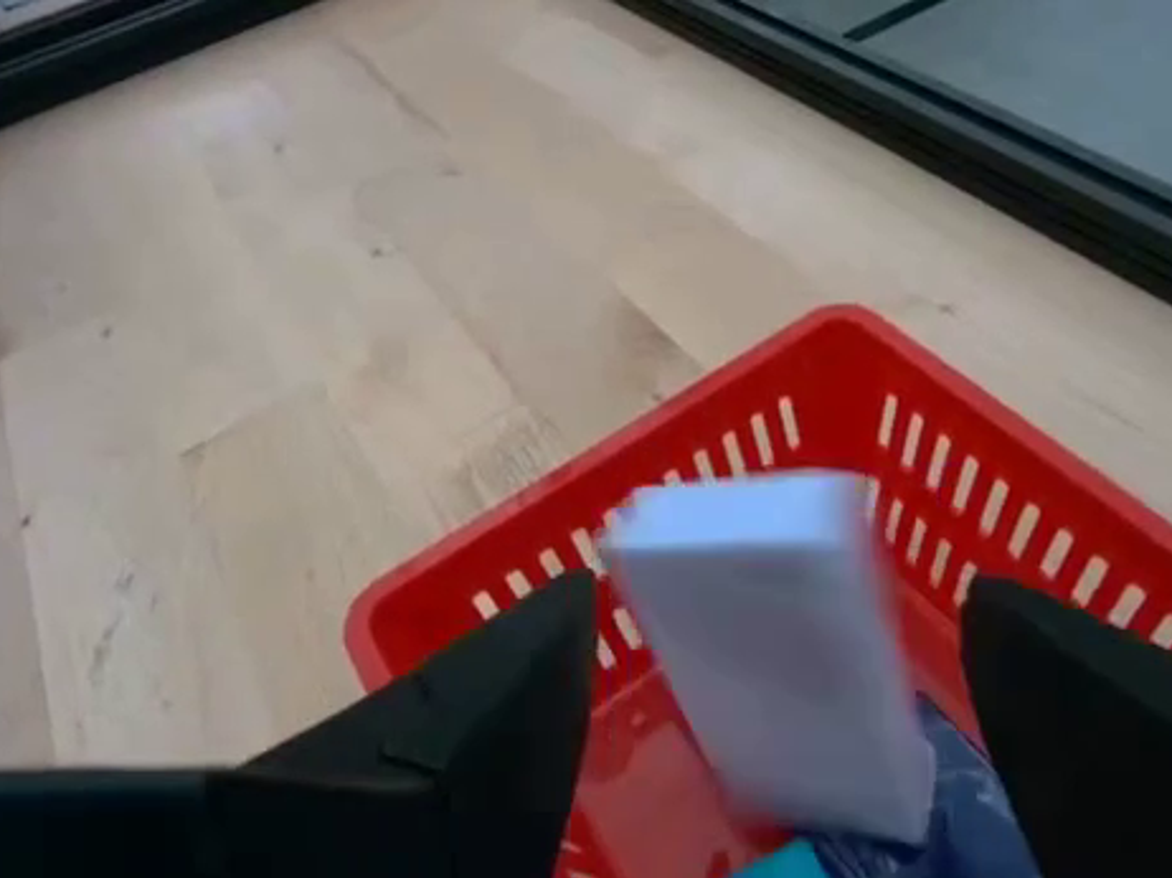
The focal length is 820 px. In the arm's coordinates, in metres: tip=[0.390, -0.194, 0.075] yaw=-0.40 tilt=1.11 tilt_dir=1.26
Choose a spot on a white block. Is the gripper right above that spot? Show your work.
White block: at (764, 645)
Where the gripper would land: (775, 601)
Offset right in the image ≈ -0.003 m
Offset up in the image ≈ -0.004 m
Image right, in the arm's axes = (cos(yaw), sin(yaw)) = (cos(-0.40), sin(-0.40)) = (0.921, -0.389)
Image up, in the arm's axes = (-sin(yaw), cos(yaw)) = (0.389, 0.921)
Move = offset right * image right + offset up * image up = -0.003 * (0.921, -0.389) + (-0.004) * (0.389, 0.921) = (-0.004, -0.003) m
New position = tip + move = (0.390, -0.194) + (-0.004, -0.003) = (0.386, -0.197) m
Length of the move = sqrt((-0.004)^2 + (-0.003)^2) = 0.005 m
Lined up (within 0.02 m)? 0.005 < 0.02, so yes
